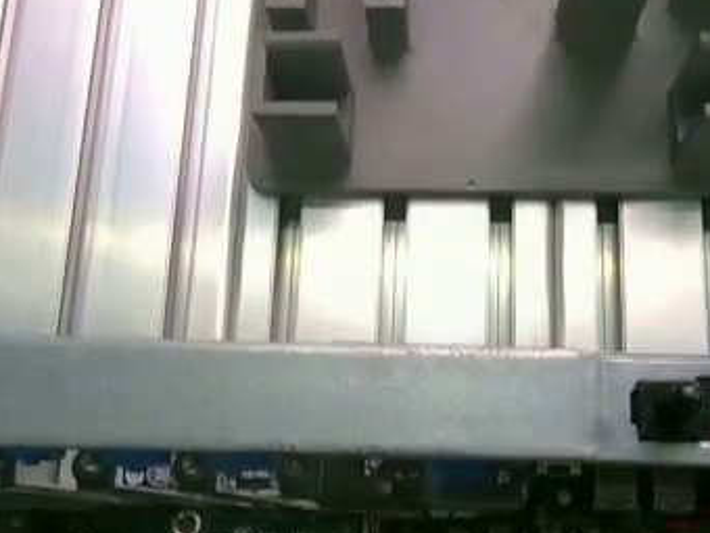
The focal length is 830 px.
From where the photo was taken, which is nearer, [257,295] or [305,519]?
[305,519]

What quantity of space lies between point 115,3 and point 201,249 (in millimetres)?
116

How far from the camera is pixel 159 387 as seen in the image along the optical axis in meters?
0.12

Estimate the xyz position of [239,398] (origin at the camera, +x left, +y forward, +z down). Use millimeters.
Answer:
(17, 123, 20)

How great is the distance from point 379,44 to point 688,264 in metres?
0.14

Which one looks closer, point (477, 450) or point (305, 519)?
point (477, 450)

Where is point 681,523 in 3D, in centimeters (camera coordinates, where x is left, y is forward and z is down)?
(-10.2, 24.2, 8.0)

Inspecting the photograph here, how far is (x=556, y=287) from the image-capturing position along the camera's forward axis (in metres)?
0.30

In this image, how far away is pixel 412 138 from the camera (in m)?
0.32

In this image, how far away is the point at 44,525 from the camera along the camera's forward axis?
0.27 meters

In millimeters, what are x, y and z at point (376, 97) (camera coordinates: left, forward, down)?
(-9, 325, -64)

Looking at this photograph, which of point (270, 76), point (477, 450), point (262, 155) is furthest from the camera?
point (262, 155)

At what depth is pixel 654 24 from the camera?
32.3 centimetres

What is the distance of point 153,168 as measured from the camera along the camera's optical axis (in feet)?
1.08

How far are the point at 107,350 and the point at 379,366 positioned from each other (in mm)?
41

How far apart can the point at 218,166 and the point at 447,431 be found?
0.751 ft

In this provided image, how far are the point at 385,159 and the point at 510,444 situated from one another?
0.21 m

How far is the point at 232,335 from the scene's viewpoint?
30.4 cm

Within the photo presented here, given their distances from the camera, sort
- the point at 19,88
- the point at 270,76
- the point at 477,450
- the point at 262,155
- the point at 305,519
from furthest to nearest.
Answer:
the point at 19,88
the point at 262,155
the point at 270,76
the point at 305,519
the point at 477,450

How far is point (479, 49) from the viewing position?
0.33 metres

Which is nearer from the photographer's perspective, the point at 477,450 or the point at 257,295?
the point at 477,450

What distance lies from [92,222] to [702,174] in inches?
9.07

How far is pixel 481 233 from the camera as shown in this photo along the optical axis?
308mm
